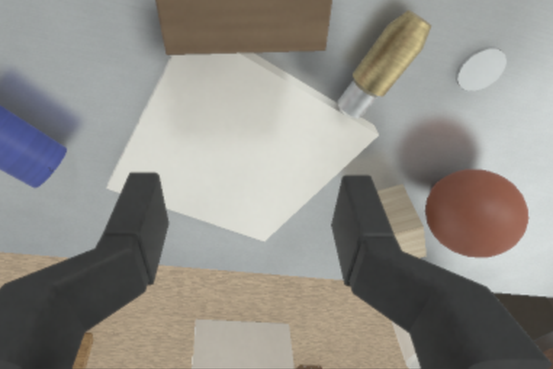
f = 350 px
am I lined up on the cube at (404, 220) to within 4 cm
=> no
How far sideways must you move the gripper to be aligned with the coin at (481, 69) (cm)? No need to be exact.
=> 9 cm right
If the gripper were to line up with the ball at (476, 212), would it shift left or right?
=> right
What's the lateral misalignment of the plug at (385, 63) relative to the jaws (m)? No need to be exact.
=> 0.05 m right
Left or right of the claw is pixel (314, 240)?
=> right
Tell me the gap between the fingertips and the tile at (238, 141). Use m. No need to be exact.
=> approx. 0.04 m
